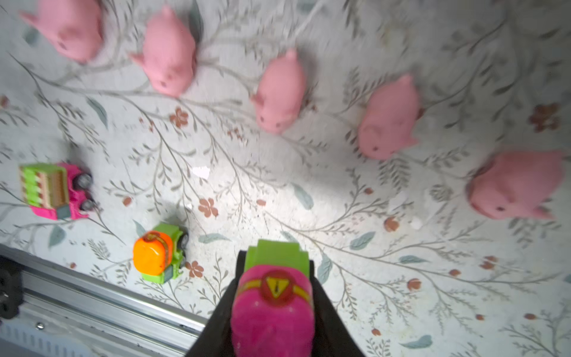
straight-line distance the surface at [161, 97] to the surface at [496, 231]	27.7 centimeters.
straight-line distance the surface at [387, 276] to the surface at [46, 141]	32.4 centimeters.
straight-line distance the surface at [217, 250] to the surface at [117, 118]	13.7 centimeters.
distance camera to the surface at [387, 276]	17.2 centimeters.
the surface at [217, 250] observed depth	18.6 centimeters.
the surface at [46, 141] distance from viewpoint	18.2 centimeters.
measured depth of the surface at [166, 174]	17.5 centimeters.
